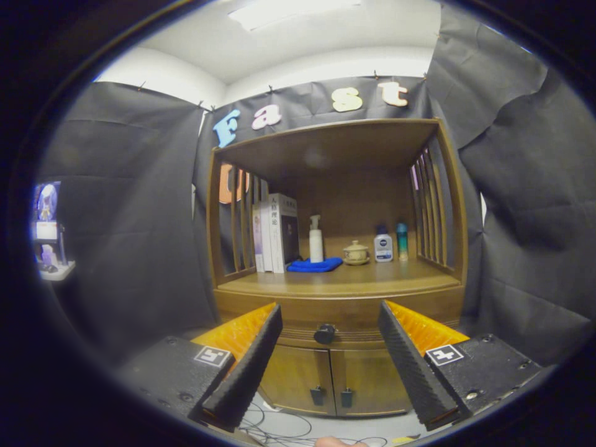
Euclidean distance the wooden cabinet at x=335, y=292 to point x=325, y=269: 19 cm
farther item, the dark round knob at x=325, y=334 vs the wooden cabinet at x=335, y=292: the wooden cabinet
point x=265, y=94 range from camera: 127 cm
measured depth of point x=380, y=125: 36 cm
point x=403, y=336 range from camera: 8 cm
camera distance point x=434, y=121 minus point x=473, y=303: -35 cm
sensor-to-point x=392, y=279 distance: 39 cm
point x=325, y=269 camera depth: 56 cm
